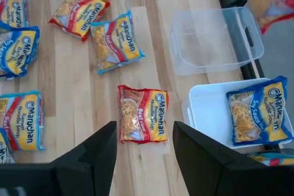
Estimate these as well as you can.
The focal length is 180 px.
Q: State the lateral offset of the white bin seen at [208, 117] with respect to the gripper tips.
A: 0.186 meters right.
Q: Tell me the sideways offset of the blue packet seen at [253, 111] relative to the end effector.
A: 0.262 meters right.
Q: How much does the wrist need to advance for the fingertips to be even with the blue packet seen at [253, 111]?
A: 0.251 meters.
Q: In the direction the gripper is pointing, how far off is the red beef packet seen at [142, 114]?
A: 0.268 meters.
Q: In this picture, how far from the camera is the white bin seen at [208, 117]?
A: 0.430 meters.
